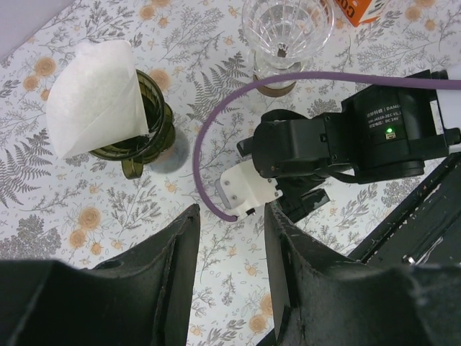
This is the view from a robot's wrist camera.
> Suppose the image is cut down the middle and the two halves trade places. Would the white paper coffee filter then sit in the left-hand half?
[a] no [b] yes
a
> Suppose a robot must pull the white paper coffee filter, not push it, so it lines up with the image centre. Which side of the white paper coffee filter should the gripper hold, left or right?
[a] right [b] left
a
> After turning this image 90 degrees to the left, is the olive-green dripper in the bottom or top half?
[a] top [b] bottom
b
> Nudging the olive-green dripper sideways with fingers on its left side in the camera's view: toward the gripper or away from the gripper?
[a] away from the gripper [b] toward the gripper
b
